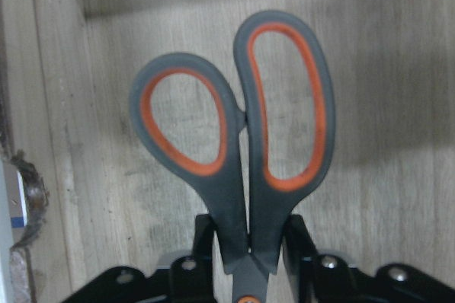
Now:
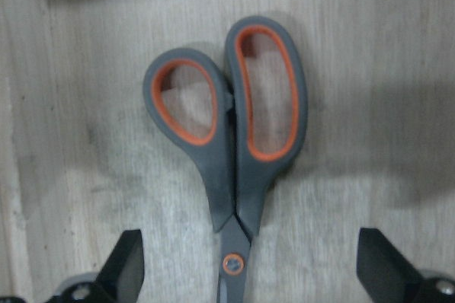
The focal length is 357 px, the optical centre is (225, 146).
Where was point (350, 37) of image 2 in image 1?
[338, 35]
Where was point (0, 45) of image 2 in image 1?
[53, 53]
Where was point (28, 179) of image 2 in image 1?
[77, 162]
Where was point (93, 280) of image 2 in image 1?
on the gripper
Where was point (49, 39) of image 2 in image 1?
[87, 47]
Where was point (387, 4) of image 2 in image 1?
[366, 6]
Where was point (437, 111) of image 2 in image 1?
[413, 93]
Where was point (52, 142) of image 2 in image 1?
[93, 133]
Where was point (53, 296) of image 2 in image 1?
on the gripper
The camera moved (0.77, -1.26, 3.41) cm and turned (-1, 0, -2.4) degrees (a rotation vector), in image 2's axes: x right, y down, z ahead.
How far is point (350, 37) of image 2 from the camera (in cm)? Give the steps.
Match in image 1: (338, 35)
Lens distortion: small
Without the rotation = (338, 35) rotated by (1, 0, 2.4) degrees = (343, 33)
Parallax in x = 343 - 350 = -7 px, too small to triangulate
Depth by eye: about 16.9 cm
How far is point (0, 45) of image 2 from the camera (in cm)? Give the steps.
Match in image 1: (53, 53)
Lens distortion: small
Without the rotation = (53, 53) rotated by (1, 0, 2.4) degrees = (56, 39)
Parallax in x = 56 - 0 = 56 px
Pixels from centre = 56 - 225 = -169 px
Depth = (focal length * move right - pixels from centre * move ahead) / parallax = (357 * 0.77 - (-169) * 3.41) / 56 = (274.89 - (-576.29)) / 56 = 851.18 / 56 = 15.2 cm
